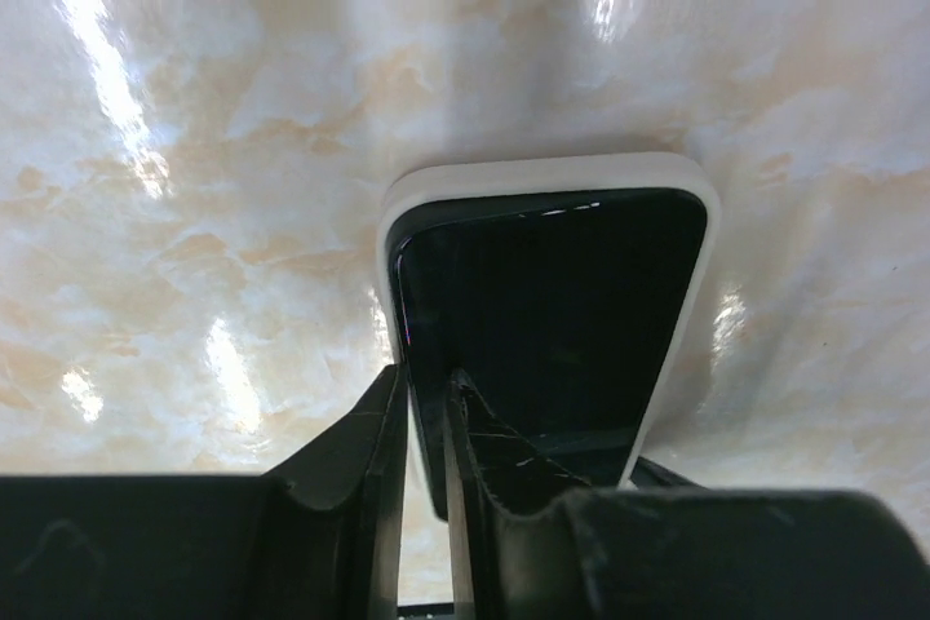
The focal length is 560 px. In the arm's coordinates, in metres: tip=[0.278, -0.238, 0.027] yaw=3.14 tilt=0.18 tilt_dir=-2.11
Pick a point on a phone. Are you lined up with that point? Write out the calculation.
Phone: at (544, 252)
Where the gripper would land: (422, 380)
Error right in the picture ≈ 0.028 m
Error up in the picture ≈ 0.039 m
Picture right, in the arm's axes = (cos(yaw), sin(yaw)) = (cos(3.14), sin(3.14)) = (-1.000, 0.002)
Picture up, in the arm's axes = (-sin(yaw), cos(yaw)) = (-0.002, -1.000)
Move = error right × picture right + error up × picture up = 0.028 × (-1.000, 0.002) + 0.039 × (-0.002, -1.000) = (-0.028, -0.039) m
New position = tip + move = (0.278, -0.238) + (-0.028, -0.039) = (0.250, -0.277) m
Distance to move = √((-0.028)² + (-0.039)²) = 0.048 m
Lined up (within 0.02 m)? 0.048 ≥ 0.02, so no
